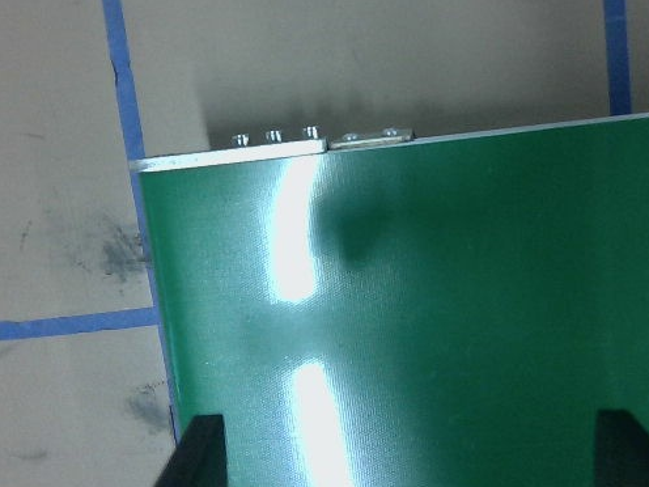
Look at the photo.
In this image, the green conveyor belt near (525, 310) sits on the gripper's right.
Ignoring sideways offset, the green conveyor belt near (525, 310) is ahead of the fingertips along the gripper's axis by 79 mm.
